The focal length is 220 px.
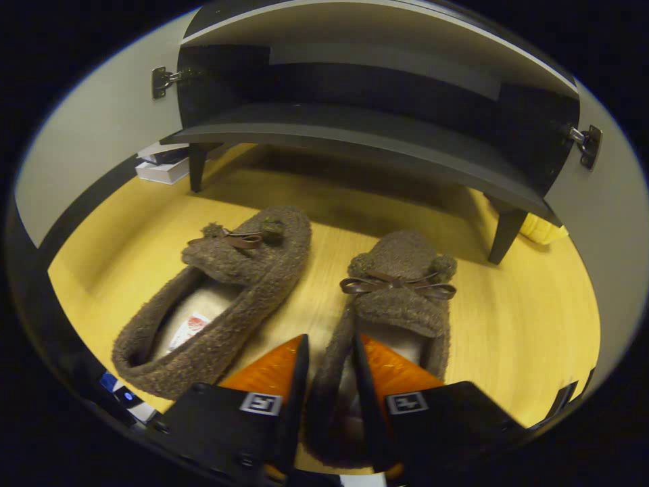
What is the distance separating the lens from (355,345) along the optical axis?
0.12 meters

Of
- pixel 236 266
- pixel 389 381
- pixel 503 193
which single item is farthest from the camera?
pixel 503 193

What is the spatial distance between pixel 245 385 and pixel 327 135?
215mm

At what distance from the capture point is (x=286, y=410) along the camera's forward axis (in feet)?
0.19

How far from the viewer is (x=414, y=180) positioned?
0.36 metres

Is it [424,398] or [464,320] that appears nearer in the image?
[424,398]

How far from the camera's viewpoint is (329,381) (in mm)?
100

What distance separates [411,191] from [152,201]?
0.43 m

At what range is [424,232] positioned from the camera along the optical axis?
0.27 metres

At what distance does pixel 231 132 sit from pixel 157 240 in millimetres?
171

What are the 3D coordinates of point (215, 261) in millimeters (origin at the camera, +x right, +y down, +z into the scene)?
(-62, 11, 111)

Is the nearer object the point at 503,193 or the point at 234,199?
the point at 503,193

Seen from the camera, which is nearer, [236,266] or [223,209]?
[236,266]

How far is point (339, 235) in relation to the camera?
9.67 inches

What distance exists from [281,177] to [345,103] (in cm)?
23.1

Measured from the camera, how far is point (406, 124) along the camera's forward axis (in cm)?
25.3

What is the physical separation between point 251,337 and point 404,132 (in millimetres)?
291

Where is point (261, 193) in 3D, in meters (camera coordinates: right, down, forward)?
(-0.088, -0.079, 0.287)

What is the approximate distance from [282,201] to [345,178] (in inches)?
4.74

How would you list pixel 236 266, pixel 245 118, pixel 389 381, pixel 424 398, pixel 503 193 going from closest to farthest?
pixel 424 398 → pixel 389 381 → pixel 236 266 → pixel 503 193 → pixel 245 118

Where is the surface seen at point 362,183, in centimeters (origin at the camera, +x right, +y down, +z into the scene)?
(6.1, -10.9, 33.2)

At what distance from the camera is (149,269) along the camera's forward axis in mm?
183

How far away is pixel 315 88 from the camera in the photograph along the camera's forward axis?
34.4 cm
